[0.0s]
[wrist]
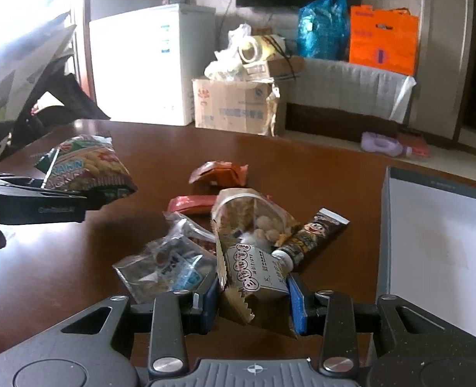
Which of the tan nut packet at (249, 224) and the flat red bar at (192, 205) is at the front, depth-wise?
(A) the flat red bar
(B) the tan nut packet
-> B
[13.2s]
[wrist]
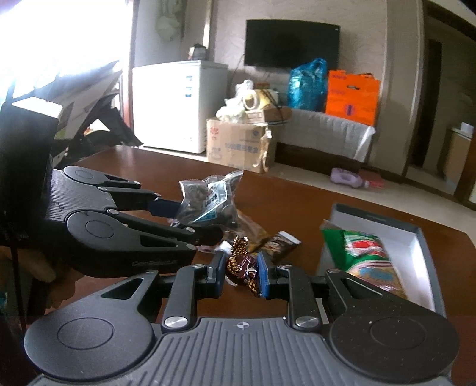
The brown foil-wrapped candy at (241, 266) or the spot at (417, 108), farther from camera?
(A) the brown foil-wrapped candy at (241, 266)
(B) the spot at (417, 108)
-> B
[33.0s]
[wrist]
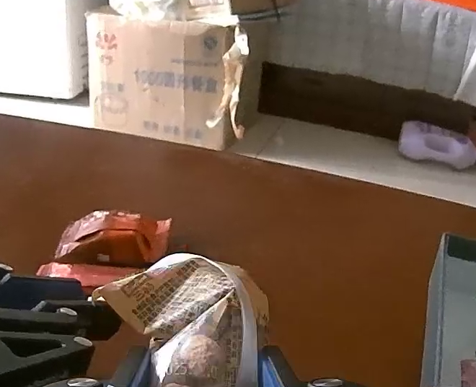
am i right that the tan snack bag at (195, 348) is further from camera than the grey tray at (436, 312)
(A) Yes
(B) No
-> B
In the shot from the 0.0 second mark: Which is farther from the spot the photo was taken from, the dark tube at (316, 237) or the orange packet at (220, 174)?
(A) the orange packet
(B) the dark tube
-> A
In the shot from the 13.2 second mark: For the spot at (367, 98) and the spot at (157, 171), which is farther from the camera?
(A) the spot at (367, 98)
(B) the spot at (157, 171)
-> A
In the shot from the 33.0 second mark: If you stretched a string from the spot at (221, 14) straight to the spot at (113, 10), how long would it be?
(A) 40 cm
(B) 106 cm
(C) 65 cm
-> A
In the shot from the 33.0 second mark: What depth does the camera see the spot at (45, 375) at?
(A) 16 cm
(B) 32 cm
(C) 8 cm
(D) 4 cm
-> A
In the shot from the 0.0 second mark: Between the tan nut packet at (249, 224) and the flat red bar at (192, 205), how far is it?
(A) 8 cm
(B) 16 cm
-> A
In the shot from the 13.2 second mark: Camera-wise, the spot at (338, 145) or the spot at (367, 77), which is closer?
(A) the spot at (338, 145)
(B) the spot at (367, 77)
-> B
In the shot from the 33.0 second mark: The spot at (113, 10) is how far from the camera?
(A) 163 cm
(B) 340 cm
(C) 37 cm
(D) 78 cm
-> A
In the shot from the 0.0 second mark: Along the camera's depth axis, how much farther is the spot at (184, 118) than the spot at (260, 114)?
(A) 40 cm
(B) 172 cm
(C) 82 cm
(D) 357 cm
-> A
